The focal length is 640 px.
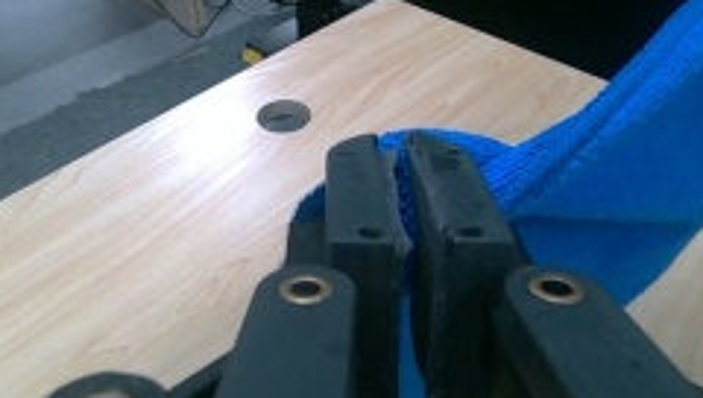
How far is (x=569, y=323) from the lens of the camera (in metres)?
0.07

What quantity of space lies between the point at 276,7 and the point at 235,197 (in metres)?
1.55

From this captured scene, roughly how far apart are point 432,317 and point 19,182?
145.4cm

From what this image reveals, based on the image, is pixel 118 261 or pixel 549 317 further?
pixel 118 261

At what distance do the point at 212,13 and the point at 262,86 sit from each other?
4.555ft

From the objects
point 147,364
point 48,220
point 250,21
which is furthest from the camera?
point 250,21

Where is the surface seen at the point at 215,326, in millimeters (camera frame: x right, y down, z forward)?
(-88, 81, 411)

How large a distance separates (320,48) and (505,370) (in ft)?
2.00

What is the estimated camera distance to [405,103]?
0.59 metres

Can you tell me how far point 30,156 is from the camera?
1.40 metres

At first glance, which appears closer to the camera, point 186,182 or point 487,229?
point 487,229

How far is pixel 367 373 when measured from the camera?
0.08 metres

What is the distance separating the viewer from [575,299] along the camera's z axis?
0.07 meters

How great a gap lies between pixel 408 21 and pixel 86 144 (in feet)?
3.28

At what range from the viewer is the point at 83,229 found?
0.47m

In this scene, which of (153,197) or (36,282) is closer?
(36,282)

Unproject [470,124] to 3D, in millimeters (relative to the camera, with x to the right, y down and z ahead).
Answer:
(105, -67, 567)

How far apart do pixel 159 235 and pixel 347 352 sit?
42.8cm

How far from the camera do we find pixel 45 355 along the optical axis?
0.39 m

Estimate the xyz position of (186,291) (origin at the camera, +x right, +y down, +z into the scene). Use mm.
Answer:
(-112, 62, 431)

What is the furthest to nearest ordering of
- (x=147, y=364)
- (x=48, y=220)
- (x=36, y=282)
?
(x=48, y=220) → (x=36, y=282) → (x=147, y=364)

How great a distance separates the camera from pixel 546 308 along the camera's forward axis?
69 millimetres

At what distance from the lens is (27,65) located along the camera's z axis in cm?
167.1
